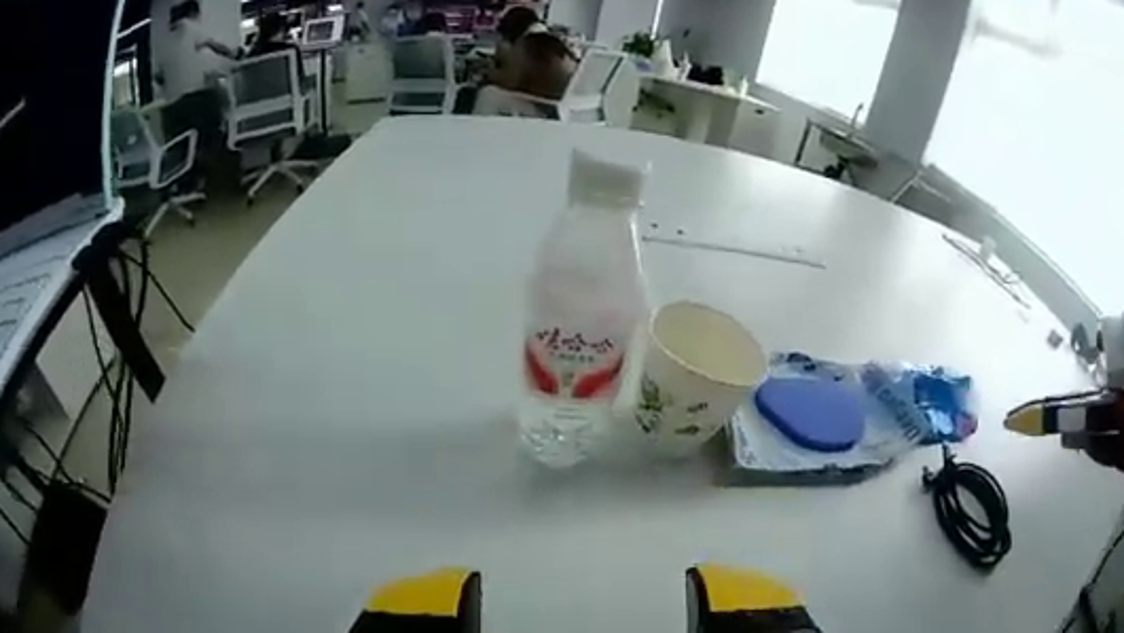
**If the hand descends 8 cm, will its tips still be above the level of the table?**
Yes.

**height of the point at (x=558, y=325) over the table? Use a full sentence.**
The point at (x=558, y=325) is 10.4 cm above the table.

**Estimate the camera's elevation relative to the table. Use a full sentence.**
The lens's height over the table is 22.0 cm.

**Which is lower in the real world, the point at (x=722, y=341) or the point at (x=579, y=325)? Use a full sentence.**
The one that's lower is the point at (x=722, y=341).

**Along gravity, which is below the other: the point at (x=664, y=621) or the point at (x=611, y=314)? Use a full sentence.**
The one that's lower is the point at (x=664, y=621).

